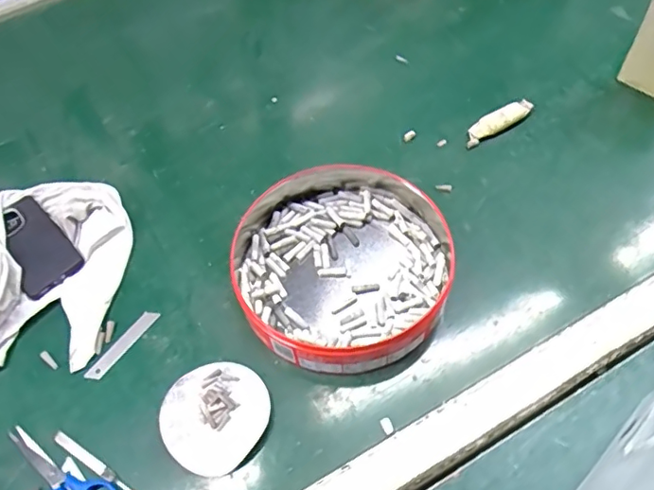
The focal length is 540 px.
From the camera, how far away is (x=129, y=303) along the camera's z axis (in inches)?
25.40

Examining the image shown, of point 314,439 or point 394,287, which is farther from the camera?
point 394,287

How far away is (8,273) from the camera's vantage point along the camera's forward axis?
0.633 meters

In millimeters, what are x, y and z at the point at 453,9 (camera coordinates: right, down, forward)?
(206, -383, 886)

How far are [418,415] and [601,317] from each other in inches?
8.97

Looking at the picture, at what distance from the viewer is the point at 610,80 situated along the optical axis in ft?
2.562

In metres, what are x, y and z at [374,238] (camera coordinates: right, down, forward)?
(0.058, -0.008, 0.673)

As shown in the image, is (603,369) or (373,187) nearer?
(603,369)

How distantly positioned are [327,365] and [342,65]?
485 mm

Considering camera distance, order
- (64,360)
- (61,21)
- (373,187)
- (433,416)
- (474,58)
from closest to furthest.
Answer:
(433,416)
(64,360)
(373,187)
(474,58)
(61,21)

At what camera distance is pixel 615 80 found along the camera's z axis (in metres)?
0.779

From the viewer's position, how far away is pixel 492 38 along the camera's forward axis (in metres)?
0.845

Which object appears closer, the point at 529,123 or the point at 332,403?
the point at 332,403

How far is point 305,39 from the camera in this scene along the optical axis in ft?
2.830

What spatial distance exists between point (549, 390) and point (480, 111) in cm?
40.0

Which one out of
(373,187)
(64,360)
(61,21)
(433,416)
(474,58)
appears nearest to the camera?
(433,416)

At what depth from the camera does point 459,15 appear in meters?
0.878

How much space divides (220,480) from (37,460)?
20.0 centimetres

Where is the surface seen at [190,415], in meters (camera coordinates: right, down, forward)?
(-0.144, 0.180, 0.569)

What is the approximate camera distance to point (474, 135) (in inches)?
29.30

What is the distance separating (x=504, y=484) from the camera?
52.1 cm

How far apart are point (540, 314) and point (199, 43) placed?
88.2 centimetres

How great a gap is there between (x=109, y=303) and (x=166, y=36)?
67.3 centimetres
